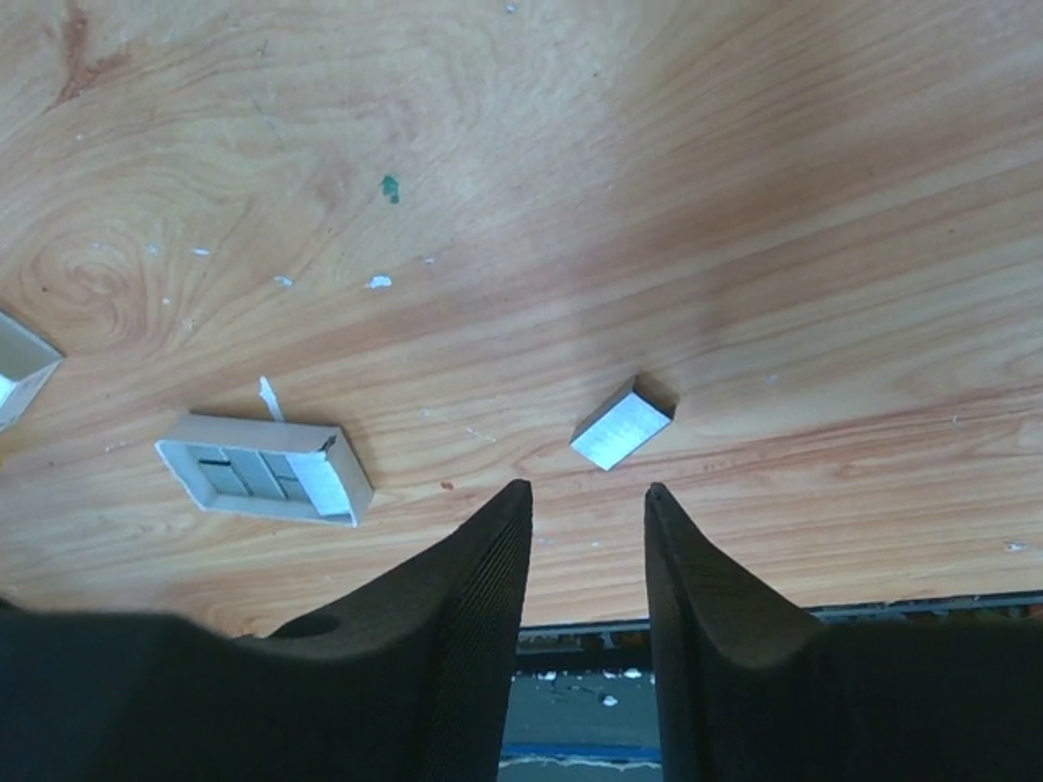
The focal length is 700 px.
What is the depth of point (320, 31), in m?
0.12
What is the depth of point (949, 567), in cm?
18.1
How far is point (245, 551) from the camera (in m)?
0.27
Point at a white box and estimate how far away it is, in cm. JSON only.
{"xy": [256, 468], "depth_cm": 21.1}
